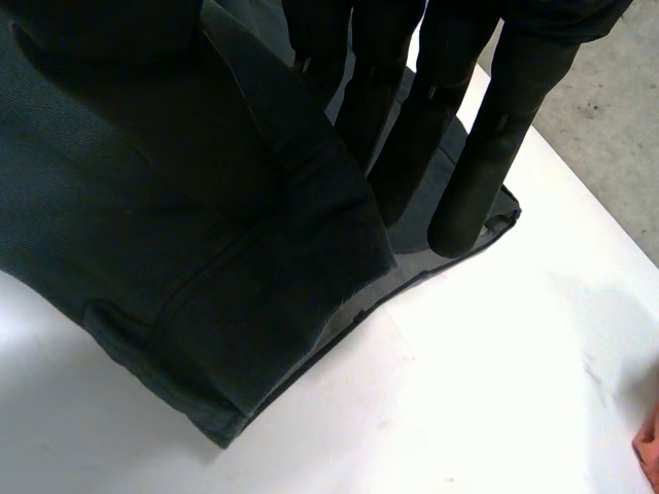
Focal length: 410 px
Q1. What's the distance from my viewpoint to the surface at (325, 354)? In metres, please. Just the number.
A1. 0.207

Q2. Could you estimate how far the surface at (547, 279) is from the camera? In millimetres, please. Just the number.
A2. 368

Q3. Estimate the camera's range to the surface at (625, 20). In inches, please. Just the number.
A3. 21.4

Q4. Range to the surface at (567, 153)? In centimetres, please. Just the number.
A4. 63.2

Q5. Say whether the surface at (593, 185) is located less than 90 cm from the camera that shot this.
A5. yes

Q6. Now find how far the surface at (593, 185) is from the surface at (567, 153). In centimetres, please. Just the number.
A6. 6.3

